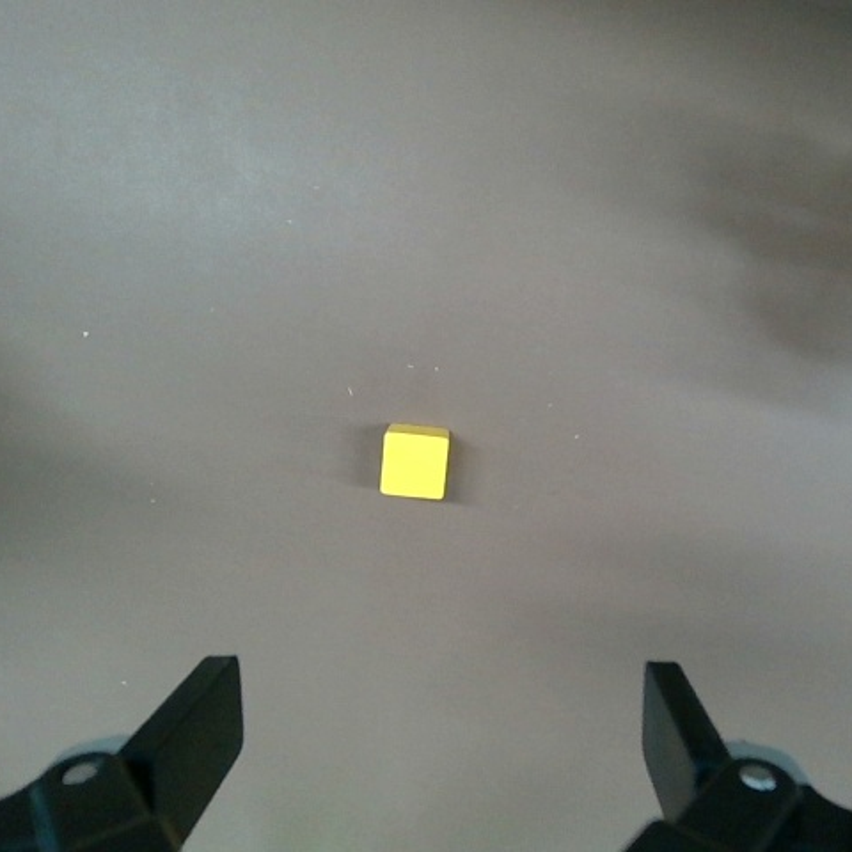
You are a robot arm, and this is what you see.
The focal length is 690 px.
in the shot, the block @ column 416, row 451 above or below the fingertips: above
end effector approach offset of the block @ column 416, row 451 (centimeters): 37.1
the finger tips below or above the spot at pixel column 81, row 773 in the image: above
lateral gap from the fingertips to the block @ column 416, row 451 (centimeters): left by 4.6
